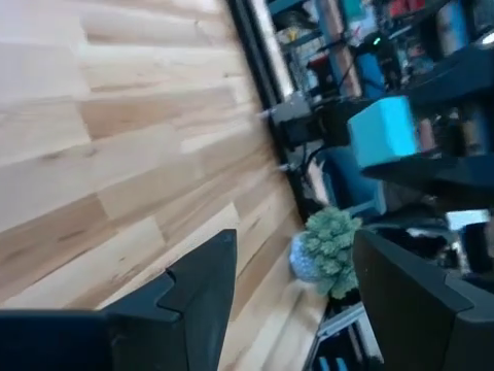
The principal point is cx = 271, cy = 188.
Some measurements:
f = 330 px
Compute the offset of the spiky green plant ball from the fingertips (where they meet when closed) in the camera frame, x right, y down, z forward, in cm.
[8.9, 4.2, 43.5]
